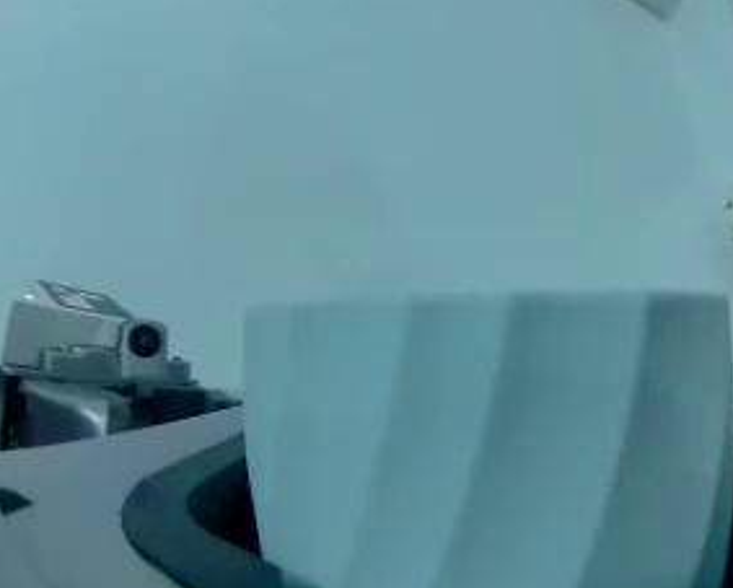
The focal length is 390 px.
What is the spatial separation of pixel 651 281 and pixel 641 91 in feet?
1.140

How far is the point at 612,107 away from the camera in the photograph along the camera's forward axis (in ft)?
1.685

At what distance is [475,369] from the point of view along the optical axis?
0.064m

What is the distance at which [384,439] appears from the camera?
0.232ft

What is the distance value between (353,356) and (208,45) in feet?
2.390

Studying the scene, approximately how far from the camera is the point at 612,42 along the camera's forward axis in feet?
1.681

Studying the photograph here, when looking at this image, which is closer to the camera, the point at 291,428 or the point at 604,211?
the point at 291,428

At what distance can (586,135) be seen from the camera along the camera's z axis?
20.47 inches

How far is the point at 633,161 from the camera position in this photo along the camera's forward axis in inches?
19.99

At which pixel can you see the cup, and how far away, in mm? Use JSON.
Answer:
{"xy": [480, 519], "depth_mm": 64}

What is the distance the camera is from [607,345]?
57 mm

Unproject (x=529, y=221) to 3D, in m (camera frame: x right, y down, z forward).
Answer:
(0.236, -0.102, 0.531)

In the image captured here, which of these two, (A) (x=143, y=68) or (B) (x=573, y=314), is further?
(A) (x=143, y=68)

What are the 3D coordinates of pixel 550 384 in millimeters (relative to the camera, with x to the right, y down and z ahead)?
(29, 16, 59)

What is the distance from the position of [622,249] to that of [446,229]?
0.281 meters

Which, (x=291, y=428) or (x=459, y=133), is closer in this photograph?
(x=291, y=428)

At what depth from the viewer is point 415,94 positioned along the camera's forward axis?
0.557 metres

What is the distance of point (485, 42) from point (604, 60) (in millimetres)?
226
